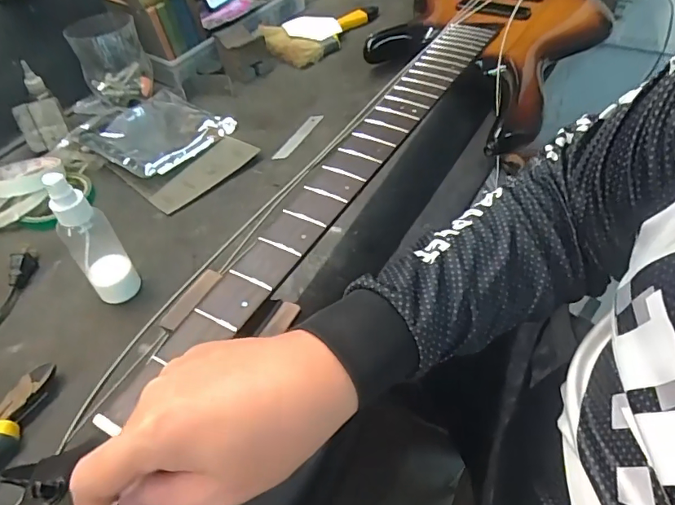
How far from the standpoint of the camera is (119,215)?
1.758 feet

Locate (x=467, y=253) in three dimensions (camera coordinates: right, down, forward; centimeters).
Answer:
(8.8, 0.1, 32.7)

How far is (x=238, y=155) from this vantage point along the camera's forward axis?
597mm

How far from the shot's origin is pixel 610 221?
31.9 centimetres

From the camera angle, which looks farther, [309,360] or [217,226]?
[217,226]

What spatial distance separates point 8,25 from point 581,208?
67.2 cm

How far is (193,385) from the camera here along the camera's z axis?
0.260 meters

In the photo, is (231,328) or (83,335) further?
(83,335)

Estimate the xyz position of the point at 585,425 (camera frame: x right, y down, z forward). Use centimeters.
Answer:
(15.9, 11.1, 30.8)

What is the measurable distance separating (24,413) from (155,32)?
0.514 metres

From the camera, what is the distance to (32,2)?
0.597 meters

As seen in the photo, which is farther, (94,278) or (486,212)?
(94,278)

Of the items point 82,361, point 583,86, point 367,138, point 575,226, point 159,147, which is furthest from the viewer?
point 583,86

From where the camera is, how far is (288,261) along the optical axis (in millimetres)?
391

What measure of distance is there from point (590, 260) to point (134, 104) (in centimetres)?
63.1

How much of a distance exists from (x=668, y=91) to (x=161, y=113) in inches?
23.02

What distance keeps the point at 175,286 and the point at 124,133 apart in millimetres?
275

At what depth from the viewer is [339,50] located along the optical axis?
0.767 metres

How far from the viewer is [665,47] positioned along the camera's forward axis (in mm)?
1195

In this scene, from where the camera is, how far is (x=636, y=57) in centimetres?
122.5

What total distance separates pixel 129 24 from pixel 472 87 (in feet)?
1.481

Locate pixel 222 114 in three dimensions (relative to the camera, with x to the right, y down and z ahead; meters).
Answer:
(-0.156, -0.188, 0.652)

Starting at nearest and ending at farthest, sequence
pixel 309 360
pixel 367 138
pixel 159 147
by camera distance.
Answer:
1. pixel 309 360
2. pixel 367 138
3. pixel 159 147
